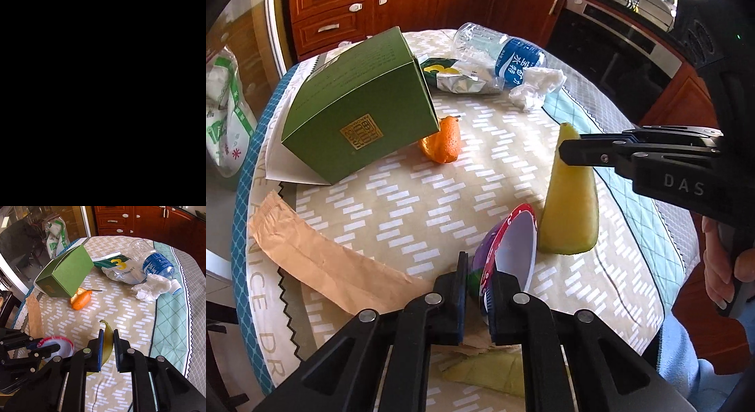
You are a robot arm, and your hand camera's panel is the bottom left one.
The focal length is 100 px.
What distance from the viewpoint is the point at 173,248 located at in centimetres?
26.4

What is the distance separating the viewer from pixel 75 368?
0.193 feet

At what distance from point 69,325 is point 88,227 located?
3.675 feet

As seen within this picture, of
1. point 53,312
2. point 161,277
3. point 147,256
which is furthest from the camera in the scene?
point 53,312

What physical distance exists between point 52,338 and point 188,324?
260 mm

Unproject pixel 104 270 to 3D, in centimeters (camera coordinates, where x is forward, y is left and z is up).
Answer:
(20.1, -0.1, 8.4)

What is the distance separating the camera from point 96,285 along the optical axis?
212 millimetres

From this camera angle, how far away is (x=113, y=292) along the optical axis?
199 millimetres

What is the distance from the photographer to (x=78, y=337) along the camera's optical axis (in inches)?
6.40

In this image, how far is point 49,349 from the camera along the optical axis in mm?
131

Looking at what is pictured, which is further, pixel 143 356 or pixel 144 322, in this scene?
pixel 144 322

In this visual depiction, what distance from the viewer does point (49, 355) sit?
0.128 metres

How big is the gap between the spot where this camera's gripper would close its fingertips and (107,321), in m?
0.043

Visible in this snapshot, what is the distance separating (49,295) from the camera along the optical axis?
21.1cm

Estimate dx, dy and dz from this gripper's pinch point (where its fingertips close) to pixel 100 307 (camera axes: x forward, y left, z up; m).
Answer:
(0.056, 0.012, 0.038)

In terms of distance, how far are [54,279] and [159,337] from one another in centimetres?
19.8

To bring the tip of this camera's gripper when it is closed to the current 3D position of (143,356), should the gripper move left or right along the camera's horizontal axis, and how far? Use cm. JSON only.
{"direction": "right", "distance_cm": 2.5}

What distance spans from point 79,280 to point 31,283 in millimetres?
1330

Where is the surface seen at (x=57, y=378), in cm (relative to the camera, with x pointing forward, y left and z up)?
(4.8, 3.1, -4.6)

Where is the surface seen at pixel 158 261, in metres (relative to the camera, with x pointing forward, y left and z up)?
(0.149, -0.105, 0.093)

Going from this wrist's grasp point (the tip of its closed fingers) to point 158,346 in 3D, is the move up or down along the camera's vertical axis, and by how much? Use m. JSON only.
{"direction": "down", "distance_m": 0.028}

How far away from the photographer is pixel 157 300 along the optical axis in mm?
175

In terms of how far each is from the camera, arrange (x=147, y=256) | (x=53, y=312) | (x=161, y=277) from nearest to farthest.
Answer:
(x=161, y=277) → (x=147, y=256) → (x=53, y=312)

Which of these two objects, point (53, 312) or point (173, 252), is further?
point (173, 252)

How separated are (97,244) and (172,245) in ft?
3.758

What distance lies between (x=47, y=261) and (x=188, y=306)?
170.3 cm
